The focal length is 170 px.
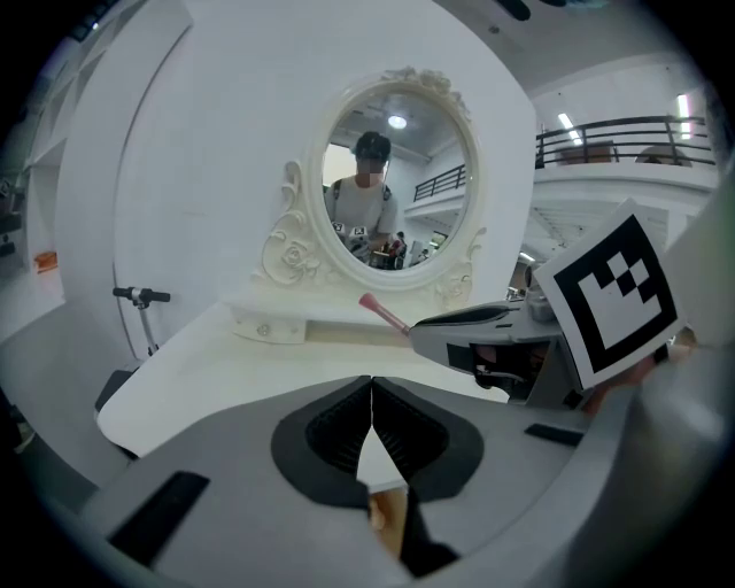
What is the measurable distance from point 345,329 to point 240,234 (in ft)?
1.278

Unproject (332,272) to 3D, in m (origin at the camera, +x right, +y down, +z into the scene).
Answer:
(-0.097, -0.050, 0.449)

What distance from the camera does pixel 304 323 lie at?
1.193 ft

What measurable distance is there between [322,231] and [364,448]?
1.423 ft

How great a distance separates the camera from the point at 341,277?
0.457 m

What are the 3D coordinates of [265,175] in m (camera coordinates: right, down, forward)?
(-0.258, -0.292, 0.348)

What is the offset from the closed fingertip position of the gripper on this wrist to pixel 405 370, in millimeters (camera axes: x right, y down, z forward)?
(79, 132, 271)

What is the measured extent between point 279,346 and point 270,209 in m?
0.333

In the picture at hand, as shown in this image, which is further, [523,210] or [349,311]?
[523,210]

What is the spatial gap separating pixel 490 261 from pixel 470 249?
14.6 cm

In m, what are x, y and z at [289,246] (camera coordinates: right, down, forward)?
(-0.193, -0.110, 0.394)

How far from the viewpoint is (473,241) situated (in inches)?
19.79

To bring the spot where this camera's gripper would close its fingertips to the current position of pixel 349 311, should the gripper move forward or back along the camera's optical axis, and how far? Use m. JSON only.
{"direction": "forward", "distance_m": 0.296}

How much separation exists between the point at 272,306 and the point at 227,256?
231mm

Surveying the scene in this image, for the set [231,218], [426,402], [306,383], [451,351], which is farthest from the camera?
[231,218]

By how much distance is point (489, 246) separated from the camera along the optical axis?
545 millimetres

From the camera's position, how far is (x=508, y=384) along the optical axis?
0.097 m

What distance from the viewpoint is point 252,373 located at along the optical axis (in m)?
0.260

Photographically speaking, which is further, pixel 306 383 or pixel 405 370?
pixel 405 370

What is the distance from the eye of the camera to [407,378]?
0.355 metres

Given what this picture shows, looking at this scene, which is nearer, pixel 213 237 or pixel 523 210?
pixel 213 237

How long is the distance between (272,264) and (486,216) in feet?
2.201

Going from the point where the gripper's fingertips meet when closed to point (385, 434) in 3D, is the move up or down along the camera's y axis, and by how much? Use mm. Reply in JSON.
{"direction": "down", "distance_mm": 32}

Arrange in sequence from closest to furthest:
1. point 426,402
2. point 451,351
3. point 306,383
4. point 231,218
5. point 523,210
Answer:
point 426,402, point 451,351, point 306,383, point 231,218, point 523,210

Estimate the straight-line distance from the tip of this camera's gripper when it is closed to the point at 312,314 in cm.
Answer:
27.2

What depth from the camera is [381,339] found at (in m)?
0.490

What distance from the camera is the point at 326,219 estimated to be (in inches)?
15.62
